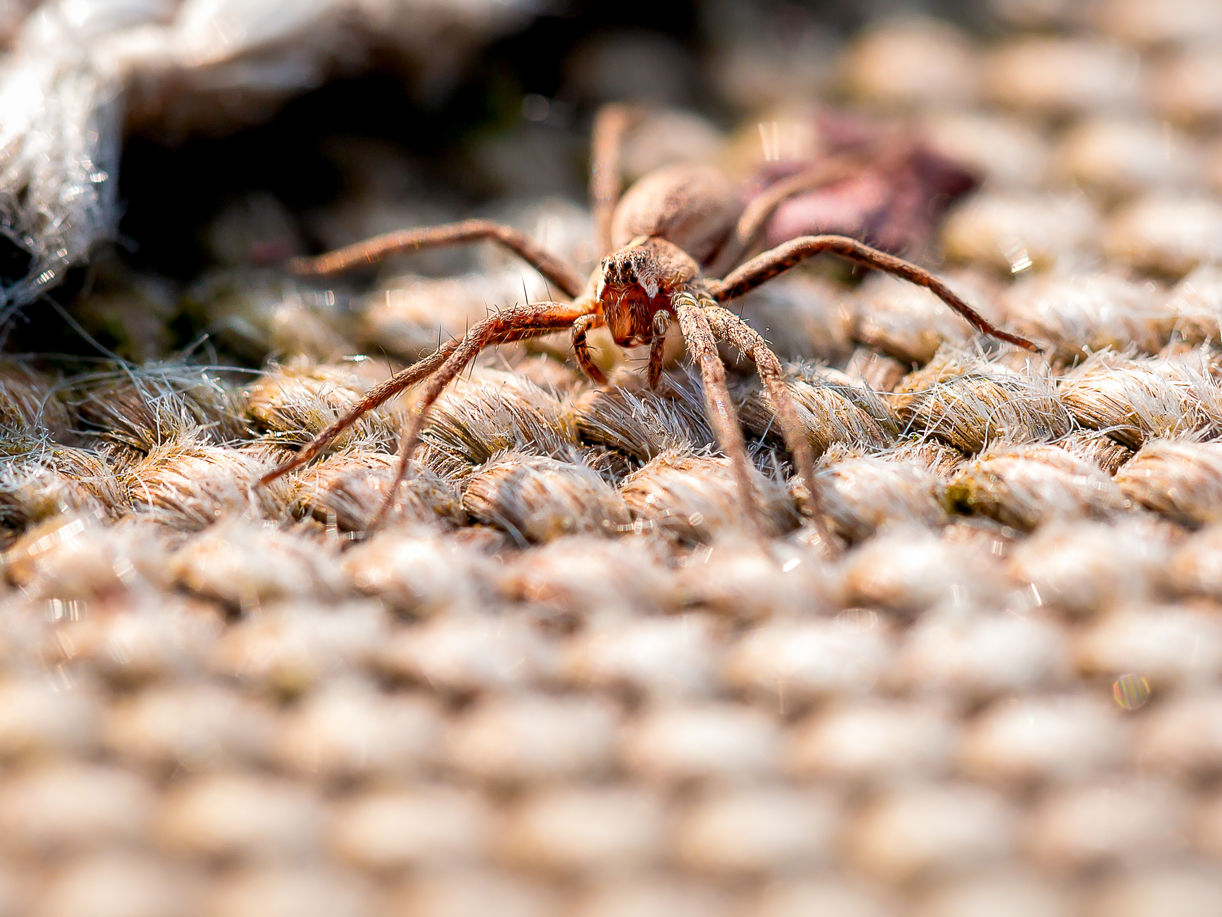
camera to the brown spider near column 640, row 294 distance pls
[cm] Roughly is fine. Say it as you would aloud. Six centimetres
the camera and pixel column 419, row 592 more than 3 centimetres apart? Yes or no? Yes
distance from camera to pixel column 19, row 275 (cm)? Roughly is fine. Say it as you would aloud. Six centimetres
